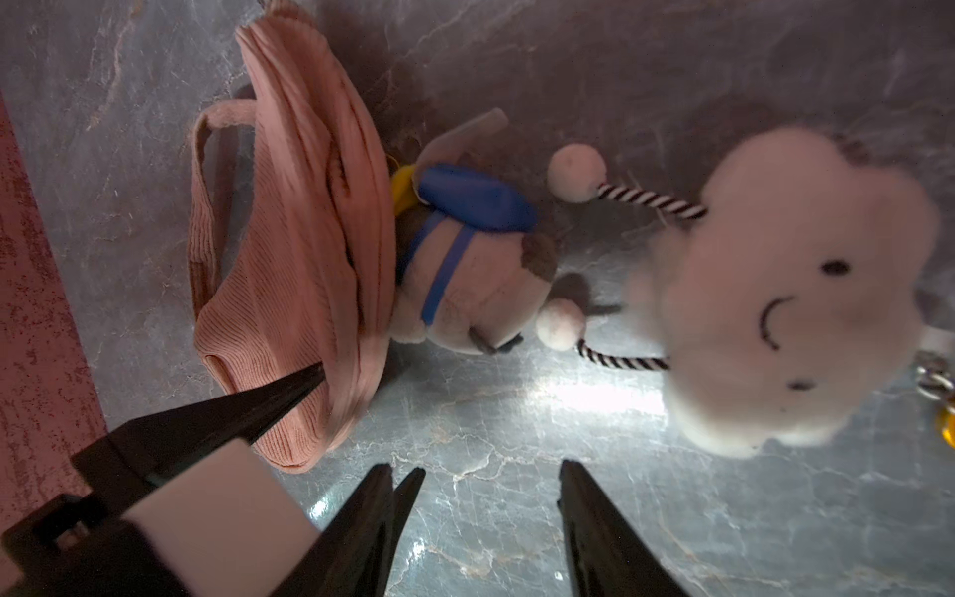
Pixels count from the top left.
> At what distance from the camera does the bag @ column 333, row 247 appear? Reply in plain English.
The bag @ column 333, row 247 lies at roughly 139 mm from the camera.
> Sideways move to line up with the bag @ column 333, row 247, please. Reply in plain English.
The left/right displacement of the bag @ column 333, row 247 relative to the tool tip is 58 mm to the left.
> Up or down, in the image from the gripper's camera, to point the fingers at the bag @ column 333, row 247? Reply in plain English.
To point straight at the bag @ column 333, row 247, the robot's hand shifts in its camera picture up.
